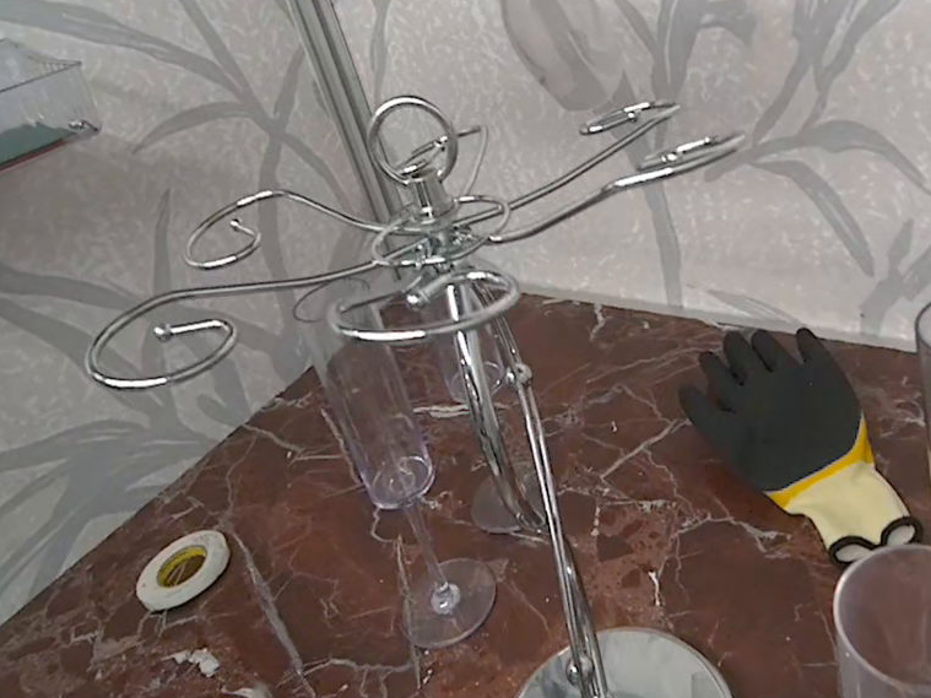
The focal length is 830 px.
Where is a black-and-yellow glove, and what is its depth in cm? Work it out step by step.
Pixel: (774, 410)
Edges: (758, 488), (859, 406)
Size in pixels = √((859 − 758)² + (488 − 406)²) = 130 px
True size ≈ 9.7 cm
Distance from the camera = focal length × true size ÷ size in pixels = 830 × 9.7 ÷ 130 = 61.9 cm
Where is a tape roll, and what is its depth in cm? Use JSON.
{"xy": [194, 558], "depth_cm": 70.1}
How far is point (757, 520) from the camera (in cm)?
59.2
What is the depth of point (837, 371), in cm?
65.2
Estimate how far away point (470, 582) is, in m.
0.609
